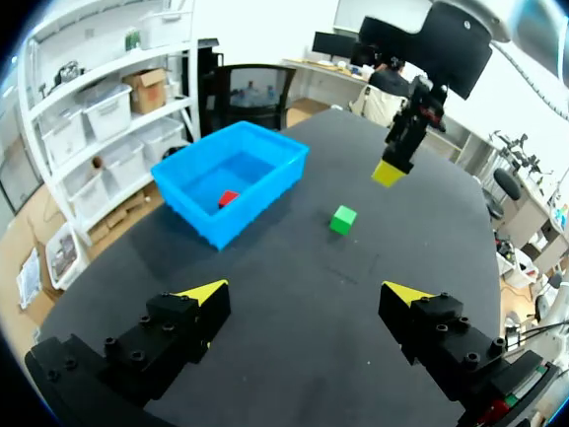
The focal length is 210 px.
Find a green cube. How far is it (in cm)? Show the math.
Position in the image: (342, 220)
Endpoints: (337, 231), (349, 208)
Apparent size = sqrt((349 - 337)^2 + (231 - 208)^2) = 26 px
Actual size ≈ 4.1 cm
Distance from the camera = focal length * actual size / apparent size = 210 * 4.1 / 26 = 33.1 cm
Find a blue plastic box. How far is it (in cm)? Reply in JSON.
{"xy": [247, 159], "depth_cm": 42.2}
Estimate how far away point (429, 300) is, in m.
0.073
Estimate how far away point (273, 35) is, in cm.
191.9
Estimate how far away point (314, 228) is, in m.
0.328
